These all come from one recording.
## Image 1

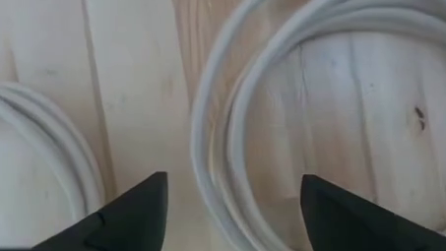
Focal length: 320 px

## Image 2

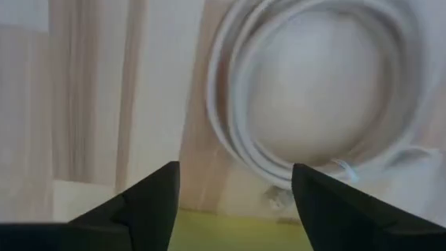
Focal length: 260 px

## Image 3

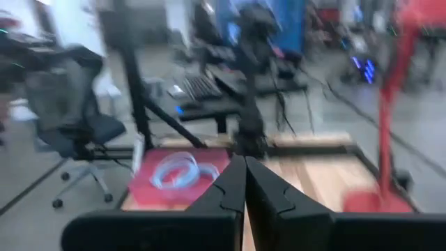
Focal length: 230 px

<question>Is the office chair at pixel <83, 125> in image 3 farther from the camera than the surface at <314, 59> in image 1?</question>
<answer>Yes</answer>
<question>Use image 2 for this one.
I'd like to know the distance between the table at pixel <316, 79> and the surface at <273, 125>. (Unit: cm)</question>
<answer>Roughly 4.3 centimeters</answer>
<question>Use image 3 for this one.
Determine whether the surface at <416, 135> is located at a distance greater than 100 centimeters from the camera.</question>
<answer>Yes</answer>
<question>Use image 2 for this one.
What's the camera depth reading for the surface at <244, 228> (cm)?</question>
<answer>Roughly 19.7 centimeters</answer>
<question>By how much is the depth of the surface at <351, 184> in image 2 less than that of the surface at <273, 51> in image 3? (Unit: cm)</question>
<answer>22.3 centimeters</answer>
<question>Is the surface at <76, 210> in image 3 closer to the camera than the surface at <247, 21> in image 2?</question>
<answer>No</answer>
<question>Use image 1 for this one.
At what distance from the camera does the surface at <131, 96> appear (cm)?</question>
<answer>Roughly 15.6 centimeters</answer>
